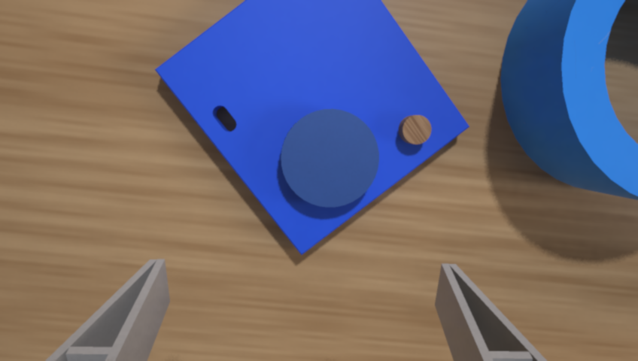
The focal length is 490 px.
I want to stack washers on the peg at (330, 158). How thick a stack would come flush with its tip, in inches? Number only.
0.4

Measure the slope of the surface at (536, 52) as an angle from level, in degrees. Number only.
90

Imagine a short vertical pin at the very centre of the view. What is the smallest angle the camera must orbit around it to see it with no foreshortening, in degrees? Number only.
82

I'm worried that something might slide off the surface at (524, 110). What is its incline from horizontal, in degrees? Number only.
90

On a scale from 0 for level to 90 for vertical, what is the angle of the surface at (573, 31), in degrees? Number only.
0

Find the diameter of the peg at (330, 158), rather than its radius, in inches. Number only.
1.6

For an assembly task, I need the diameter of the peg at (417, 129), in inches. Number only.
0.5

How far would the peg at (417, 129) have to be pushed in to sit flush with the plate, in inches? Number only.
0.3

